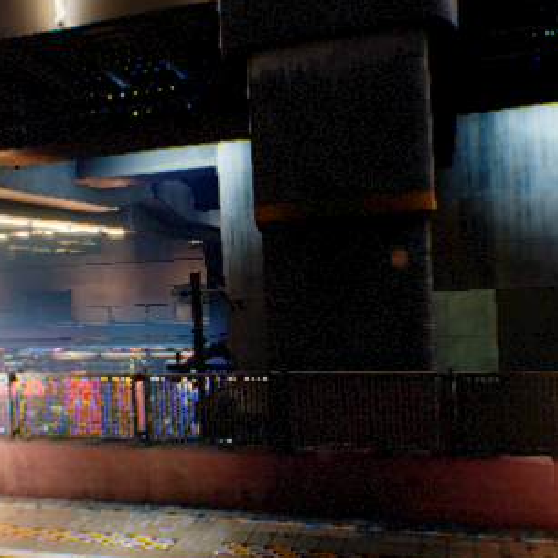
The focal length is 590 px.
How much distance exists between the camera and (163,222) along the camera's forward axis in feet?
108

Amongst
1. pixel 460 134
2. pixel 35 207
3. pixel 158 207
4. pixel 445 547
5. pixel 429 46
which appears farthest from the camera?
pixel 158 207

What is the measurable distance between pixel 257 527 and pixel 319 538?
1.02 metres

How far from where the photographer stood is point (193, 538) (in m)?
8.51

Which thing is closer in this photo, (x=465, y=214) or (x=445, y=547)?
(x=445, y=547)

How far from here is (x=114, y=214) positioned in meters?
28.0

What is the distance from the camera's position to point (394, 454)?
28.8 feet

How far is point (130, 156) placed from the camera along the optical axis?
22.2m

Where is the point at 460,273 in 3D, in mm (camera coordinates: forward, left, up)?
(19115, -5892, 168)

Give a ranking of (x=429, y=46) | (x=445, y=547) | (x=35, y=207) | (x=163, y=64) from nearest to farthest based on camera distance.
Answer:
(x=445, y=547) → (x=429, y=46) → (x=163, y=64) → (x=35, y=207)

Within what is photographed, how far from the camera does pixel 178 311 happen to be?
58.7 meters

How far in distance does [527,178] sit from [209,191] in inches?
748

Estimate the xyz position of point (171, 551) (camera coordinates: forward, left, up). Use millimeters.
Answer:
(8144, 1520, -3831)

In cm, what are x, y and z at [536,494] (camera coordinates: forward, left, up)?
(822, -363, -305)

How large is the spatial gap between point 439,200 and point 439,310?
11.8 feet

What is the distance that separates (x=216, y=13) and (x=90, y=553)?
10383 millimetres

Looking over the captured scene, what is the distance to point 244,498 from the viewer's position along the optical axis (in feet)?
30.8

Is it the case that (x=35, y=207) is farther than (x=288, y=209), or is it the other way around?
(x=35, y=207)

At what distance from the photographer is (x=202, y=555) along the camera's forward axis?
7.99 metres

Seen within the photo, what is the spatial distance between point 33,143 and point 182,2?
24.2 feet

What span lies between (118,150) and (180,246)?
39.4 metres

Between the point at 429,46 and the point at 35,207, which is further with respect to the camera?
the point at 35,207

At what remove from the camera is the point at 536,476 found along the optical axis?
8213mm
